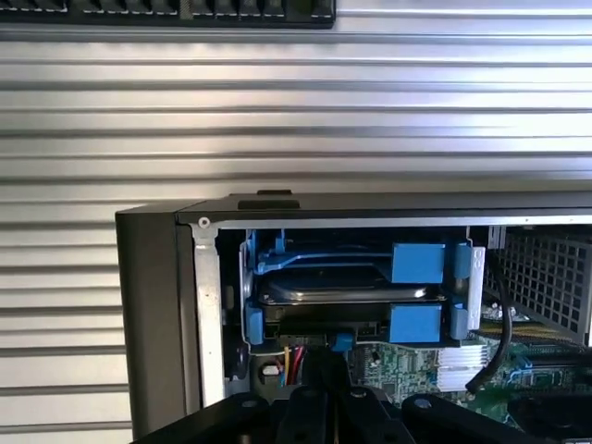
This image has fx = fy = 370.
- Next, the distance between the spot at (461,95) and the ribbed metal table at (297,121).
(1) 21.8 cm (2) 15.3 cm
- (2)
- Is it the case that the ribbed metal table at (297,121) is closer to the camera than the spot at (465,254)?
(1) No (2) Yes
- (1)
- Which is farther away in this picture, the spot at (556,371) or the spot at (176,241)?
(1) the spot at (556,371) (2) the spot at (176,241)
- (1)
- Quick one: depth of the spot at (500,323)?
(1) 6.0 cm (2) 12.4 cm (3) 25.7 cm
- (3)
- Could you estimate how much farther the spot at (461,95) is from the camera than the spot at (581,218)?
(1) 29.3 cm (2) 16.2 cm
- (2)
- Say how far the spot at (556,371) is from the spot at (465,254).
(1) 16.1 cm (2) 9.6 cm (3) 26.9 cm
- (3)
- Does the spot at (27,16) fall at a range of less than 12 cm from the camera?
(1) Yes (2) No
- (2)
